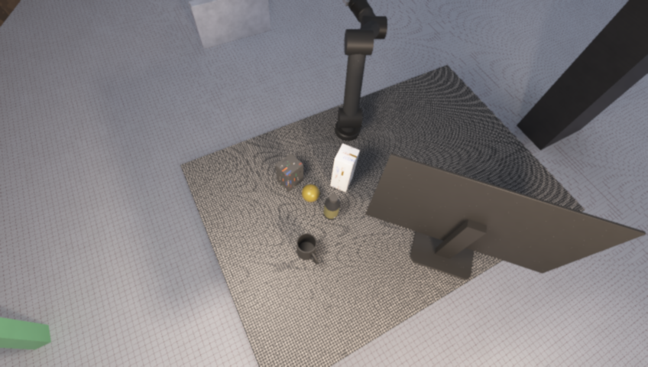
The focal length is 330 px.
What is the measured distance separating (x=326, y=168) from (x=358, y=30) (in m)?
0.523

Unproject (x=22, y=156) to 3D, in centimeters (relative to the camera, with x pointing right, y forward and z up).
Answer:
(-191.7, 212.2, 17.3)

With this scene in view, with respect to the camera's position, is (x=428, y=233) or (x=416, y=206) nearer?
(x=416, y=206)

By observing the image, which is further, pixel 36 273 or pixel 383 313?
pixel 36 273

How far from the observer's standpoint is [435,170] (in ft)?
2.748

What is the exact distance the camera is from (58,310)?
5.622ft

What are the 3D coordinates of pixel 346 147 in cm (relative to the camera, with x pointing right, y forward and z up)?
(7.9, 117.3, 12.5)

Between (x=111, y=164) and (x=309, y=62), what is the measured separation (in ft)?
5.245

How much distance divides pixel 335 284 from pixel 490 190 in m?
0.587

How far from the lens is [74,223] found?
1.934 meters

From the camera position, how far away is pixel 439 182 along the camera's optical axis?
0.873 meters

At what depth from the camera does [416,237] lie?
1.230m

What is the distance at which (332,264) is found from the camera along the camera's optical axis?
117.3cm

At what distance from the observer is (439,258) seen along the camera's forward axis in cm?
119.6

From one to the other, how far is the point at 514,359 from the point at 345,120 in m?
1.528

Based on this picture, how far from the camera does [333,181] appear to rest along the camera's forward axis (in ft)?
4.214

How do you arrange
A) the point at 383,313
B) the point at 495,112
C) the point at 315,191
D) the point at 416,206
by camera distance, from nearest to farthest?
1. the point at 416,206
2. the point at 383,313
3. the point at 315,191
4. the point at 495,112
